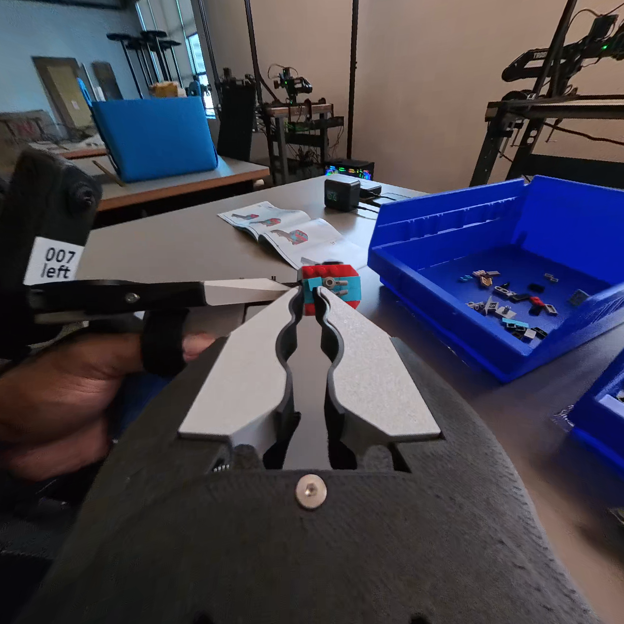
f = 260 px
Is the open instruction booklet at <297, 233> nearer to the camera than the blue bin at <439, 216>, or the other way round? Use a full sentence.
Between the blue bin at <439, 216> and the open instruction booklet at <297, 233>, the lens is nearest to the blue bin.

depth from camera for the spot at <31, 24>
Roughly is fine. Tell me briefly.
The spot at <31, 24> lies at roughly 4.03m from the camera.

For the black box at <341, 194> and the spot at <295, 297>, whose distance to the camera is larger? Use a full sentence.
As for the black box at <341, 194> and the spot at <295, 297>, the farther away is the black box at <341, 194>.

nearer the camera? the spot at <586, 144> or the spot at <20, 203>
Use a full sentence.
Of the spot at <586, 144> and the spot at <20, 203>, the camera is closer to the spot at <20, 203>.

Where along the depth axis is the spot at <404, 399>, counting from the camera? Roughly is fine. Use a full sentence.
The range from the camera to the spot at <404, 399> is 0.07m.

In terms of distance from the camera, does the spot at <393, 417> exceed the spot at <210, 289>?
no

